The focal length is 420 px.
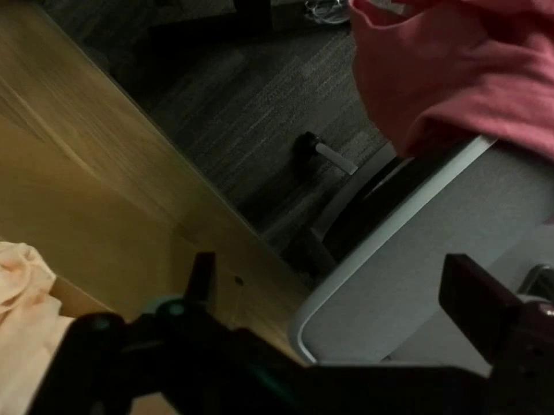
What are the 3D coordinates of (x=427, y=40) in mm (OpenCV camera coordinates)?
(89, -100, 258)

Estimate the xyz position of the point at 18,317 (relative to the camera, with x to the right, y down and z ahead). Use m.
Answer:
(-0.187, 0.080, 0.295)

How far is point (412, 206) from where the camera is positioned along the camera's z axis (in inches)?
9.47

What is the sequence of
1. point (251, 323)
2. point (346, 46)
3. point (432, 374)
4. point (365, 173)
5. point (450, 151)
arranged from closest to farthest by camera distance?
point (432, 374) < point (450, 151) < point (251, 323) < point (365, 173) < point (346, 46)

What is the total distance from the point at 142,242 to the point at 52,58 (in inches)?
11.59

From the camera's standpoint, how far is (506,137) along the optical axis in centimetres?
22.6

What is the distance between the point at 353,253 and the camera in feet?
0.813

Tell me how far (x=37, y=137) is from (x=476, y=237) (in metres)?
0.573

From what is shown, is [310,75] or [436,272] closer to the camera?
[436,272]

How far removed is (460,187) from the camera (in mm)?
239

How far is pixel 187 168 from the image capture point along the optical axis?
0.588 m

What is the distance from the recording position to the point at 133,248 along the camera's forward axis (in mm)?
467

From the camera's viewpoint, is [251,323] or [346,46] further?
[346,46]

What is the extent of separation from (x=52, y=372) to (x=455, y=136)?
9.62 inches

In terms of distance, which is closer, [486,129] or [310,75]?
[486,129]

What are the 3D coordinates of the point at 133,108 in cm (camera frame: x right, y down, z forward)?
(-19.8, -13.7, 57.3)

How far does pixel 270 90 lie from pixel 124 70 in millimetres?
451

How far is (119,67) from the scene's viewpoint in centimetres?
126.5

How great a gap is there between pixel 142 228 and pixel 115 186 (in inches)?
3.89

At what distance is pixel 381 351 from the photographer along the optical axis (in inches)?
10.72

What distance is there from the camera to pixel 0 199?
0.382 m

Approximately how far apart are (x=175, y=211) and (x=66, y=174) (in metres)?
0.150

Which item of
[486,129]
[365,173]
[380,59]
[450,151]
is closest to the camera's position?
[486,129]
